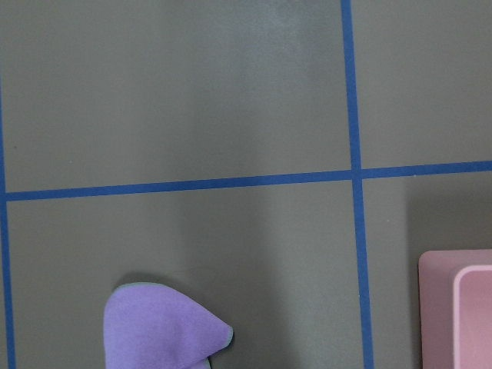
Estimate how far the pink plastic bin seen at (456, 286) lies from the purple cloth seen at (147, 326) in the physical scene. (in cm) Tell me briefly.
That's roughly 26.9 centimeters.
